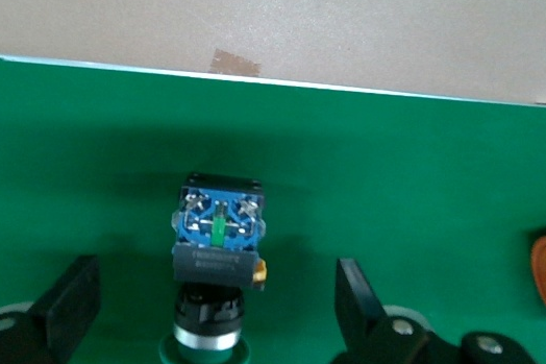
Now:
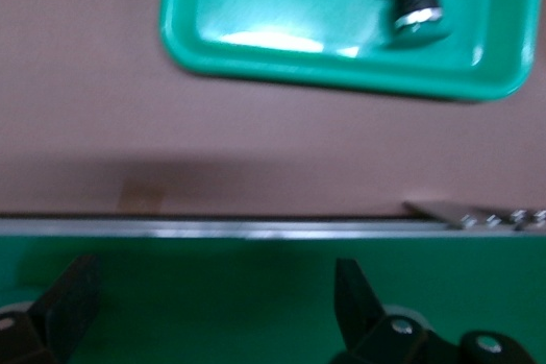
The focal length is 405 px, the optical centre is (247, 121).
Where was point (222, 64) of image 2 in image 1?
out of view
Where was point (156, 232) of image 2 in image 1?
[273, 75]
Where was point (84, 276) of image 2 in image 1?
on the gripper
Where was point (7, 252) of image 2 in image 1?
[101, 82]
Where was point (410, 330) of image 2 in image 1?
on the gripper
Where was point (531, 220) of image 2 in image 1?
out of view
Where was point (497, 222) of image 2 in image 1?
out of view
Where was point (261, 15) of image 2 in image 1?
out of view
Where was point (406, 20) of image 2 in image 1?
out of view
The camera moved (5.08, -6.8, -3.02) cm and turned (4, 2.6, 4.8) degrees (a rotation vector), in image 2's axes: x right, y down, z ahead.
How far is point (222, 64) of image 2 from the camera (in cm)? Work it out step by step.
Same point in image 1: out of view, so can't triangulate
Estimated depth ≈ 25.7 cm
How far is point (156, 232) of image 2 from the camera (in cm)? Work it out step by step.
Same point in image 1: (273, 75)
Lens distortion: small
Corrected for the turn = (273, 75) rotated by (-4, -2.6, -4.8) degrees = (252, 102)
Disparity in y = 102 - 232 = -130 px
Pixels from centre = 102 - 121 = -19 px
Depth = (focal length × move down - pixels from centre × move ahead) / disparity = (405 × (-6.8) - (-19) × (-3.02)) / (-130) = (-2754 - 57.38) / (-130) = -2811.38 / (-130) = 21.6 cm
